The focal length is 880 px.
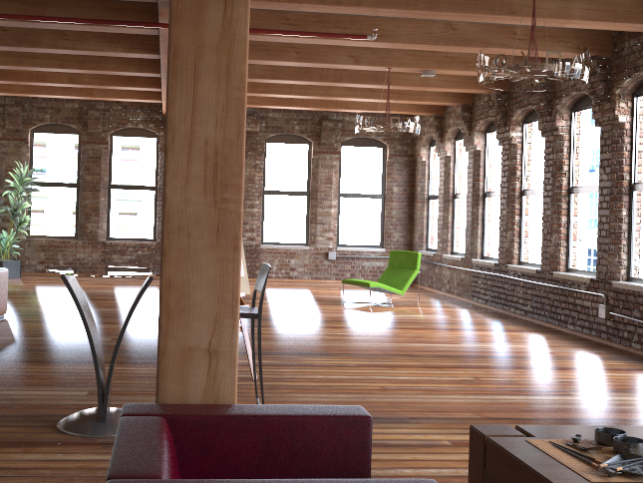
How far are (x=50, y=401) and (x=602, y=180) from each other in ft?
21.8

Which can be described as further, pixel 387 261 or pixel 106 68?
pixel 387 261

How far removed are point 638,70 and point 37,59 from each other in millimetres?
7400

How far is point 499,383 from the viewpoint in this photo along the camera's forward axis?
7.13m

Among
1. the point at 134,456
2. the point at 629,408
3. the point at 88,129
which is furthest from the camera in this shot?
the point at 88,129

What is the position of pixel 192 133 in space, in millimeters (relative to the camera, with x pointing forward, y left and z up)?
(3163, 465, 391)

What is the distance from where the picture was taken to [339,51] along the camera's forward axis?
1067 cm

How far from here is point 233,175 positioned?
10.5ft

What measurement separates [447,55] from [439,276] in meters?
5.61

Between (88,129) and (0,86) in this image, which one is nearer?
(0,86)

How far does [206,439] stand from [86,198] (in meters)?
14.0

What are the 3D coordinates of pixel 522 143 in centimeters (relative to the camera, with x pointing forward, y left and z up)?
(1253, -282, 138)

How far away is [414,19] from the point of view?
30.6ft

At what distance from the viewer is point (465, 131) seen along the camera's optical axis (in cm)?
1416

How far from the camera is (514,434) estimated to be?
3.10 meters

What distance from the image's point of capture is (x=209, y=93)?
125 inches

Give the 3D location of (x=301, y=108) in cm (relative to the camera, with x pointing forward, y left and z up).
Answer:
(1515, 35, 230)

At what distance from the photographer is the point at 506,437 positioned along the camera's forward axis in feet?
10.0

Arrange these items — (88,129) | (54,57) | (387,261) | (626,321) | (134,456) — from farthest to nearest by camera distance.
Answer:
(387,261) → (88,129) → (54,57) → (626,321) → (134,456)

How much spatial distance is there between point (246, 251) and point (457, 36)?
8.35 metres

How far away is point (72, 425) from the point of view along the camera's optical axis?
16.4ft

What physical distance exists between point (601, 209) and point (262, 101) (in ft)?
22.1
